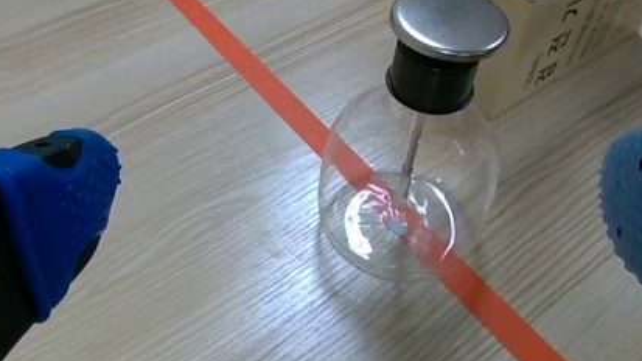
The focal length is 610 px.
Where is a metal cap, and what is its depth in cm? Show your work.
Position in the image: (451, 24)
Endpoints: (390, 13), (507, 33)
Size in pixels = √((507 - 390)² + (33 - 13)²) = 119 px
True size ≈ 4.7 cm
Depth = focal length · true size / size in pixels = 610 · 4.7 / 119 = 24.1 cm
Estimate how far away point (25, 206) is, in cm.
8.6
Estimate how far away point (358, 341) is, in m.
0.316
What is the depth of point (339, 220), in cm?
31.7
